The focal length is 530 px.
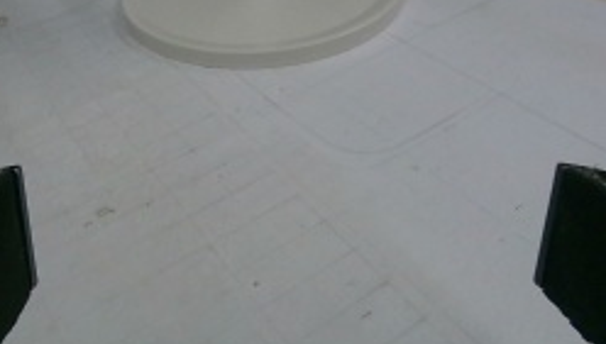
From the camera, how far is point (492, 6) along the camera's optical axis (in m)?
0.370

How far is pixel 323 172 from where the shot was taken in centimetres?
26.0

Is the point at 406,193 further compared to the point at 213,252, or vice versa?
the point at 406,193

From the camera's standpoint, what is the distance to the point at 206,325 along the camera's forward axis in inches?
7.97

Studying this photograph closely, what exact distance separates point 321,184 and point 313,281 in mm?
54

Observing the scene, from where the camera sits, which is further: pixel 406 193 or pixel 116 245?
pixel 406 193

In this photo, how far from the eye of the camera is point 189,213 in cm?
24.2

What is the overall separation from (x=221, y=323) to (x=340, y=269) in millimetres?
53

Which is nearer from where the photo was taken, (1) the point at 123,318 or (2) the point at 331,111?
(1) the point at 123,318

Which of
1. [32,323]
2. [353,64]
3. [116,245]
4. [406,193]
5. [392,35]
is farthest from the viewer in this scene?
[392,35]

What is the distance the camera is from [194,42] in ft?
1.078

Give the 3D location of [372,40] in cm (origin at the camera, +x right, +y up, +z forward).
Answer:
(4.3, 8.4, 34.4)

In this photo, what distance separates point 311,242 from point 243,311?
4.3 centimetres

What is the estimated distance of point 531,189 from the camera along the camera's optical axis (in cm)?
25.3

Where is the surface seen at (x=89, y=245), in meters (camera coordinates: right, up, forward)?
(-0.096, -0.033, 0.228)

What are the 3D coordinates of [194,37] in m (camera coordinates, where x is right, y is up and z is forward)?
(-0.070, 0.086, 0.333)

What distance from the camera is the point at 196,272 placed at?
220mm

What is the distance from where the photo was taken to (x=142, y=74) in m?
0.322

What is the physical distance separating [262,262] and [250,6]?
20.6 centimetres

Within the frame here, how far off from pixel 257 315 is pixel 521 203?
0.126m

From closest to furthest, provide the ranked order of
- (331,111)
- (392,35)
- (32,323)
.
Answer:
(32,323) → (331,111) → (392,35)

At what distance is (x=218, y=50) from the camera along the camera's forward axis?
1.055 ft
